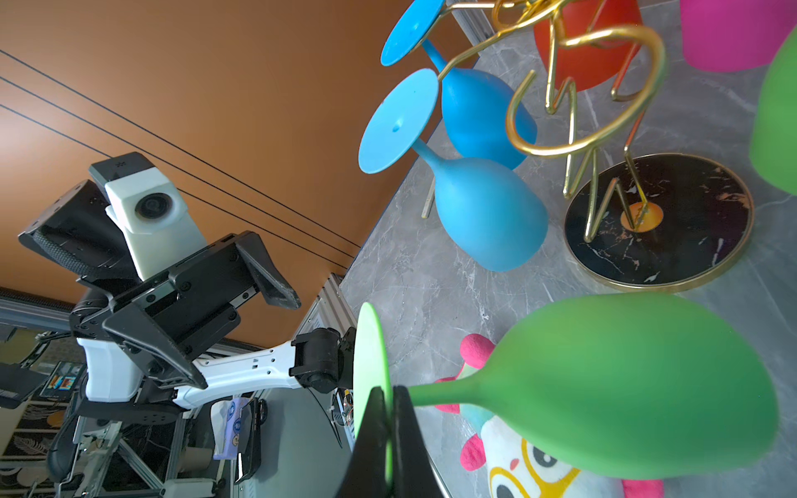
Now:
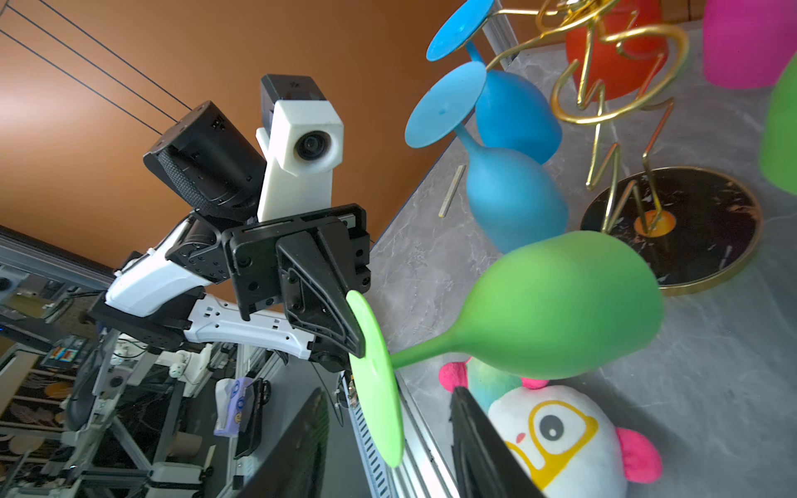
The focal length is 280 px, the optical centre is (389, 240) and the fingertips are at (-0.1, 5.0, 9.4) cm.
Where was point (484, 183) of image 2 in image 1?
[452, 201]
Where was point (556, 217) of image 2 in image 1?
[534, 226]
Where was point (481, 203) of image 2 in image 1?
[452, 223]
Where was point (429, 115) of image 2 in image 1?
[383, 133]
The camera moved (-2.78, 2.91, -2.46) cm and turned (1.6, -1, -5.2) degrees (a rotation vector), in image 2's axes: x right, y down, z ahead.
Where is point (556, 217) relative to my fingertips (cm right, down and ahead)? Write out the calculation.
In image 1: (534, 226)
Lens distortion: small
Without the rotation = (534, 226) rotated by (-1.6, 1, 5.2) degrees = (541, 247)
Shift in y = 247 − 217 = 30 px
Pixels from centre = 247 − 240 = 7 px
Depth = (focal length × move down − pixels from centre × move ahead) ÷ shift = (280 × 2.91 − 7 × (-2.46)) ÷ 30 = (814.8 − (-17.22)) ÷ 30 = 832.02 ÷ 30 = 27.7 cm
Right of the camera = (x − centre x) × depth ÷ focal length = (556 − 389) × 27.7 ÷ 280 = 16.5 cm
Down from the camera = (y − centre y) × depth ÷ focal length = (217 − 240) × 27.7 ÷ 280 = -2.3 cm
From the fingertips = (right, down, depth) − fingertips = (16.5, -2.3, 27.7) − (-0.1, 5.0, 9.4) = (16.6, -7.3, 18.3) cm
Is that point where the fingertips would close? no
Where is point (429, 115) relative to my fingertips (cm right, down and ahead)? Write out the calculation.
In image 1: (383, 133)
Lens distortion: small
Without the rotation = (383, 133) rotated by (-1.6, 1, 5.2) degrees = (397, 142)
Shift in x = 397 − 429 = -32 px
Pixels from centre = 397 − 389 = 8 px
Depth = (focal length × move right − pixels from centre × move ahead) ÷ shift = (280 × (-2.78) − 8 × (-2.46)) ÷ (-32) = (-778.4 − (-19.68)) ÷ (-32) = -758.72 ÷ (-32) = 23.7 cm
Right of the camera ≈ 3.5 cm
Down from the camera ≈ -10.0 cm
From the fingertips = (right, down, depth) − fingertips = (3.5, -10.0, 23.7) − (-0.1, 5.0, 9.4) = (3.6, -15.0, 14.3) cm
Is that point where the fingertips would close? no
